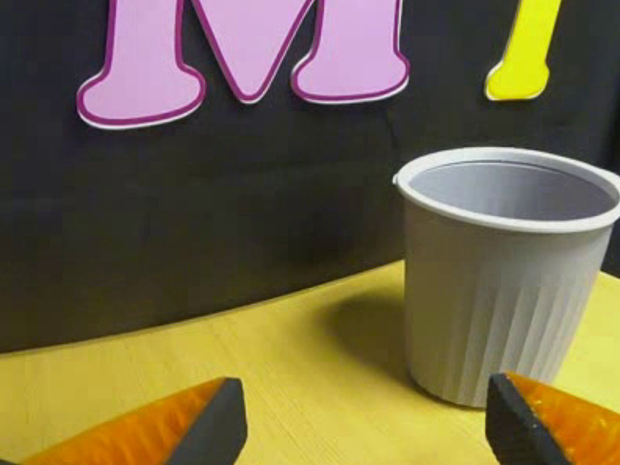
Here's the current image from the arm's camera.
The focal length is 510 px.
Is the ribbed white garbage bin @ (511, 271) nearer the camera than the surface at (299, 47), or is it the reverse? The ribbed white garbage bin @ (511, 271)
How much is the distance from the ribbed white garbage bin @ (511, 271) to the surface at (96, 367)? 45.6 cm
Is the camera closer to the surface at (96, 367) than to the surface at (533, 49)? Yes
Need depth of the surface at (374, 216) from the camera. 63.5 cm
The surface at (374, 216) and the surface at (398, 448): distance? 32.8 cm
